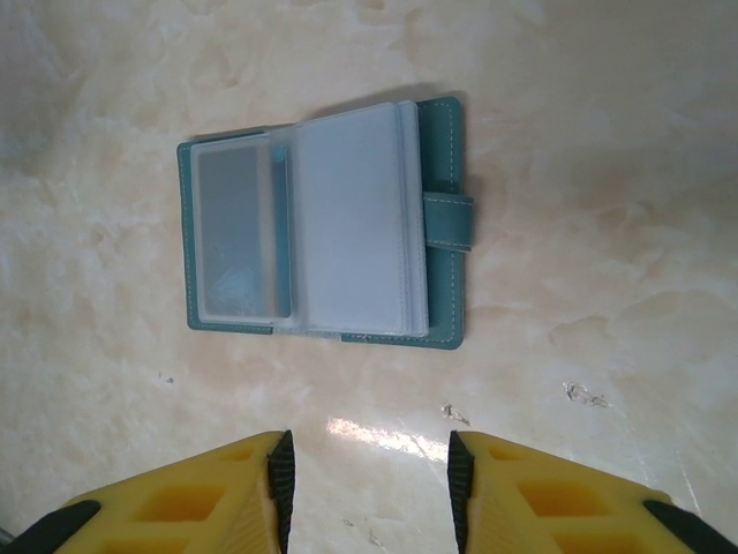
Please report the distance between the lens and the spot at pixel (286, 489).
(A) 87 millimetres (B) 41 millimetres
(A) 87 millimetres

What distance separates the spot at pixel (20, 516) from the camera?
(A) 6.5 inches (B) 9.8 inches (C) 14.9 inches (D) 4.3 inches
(C) 14.9 inches

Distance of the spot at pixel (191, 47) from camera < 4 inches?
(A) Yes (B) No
(B) No

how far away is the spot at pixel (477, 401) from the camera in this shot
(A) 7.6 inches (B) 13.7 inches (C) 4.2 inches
(A) 7.6 inches

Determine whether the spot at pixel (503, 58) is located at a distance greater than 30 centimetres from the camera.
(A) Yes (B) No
(B) No

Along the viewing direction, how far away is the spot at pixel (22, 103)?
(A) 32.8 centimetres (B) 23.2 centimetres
(A) 32.8 centimetres

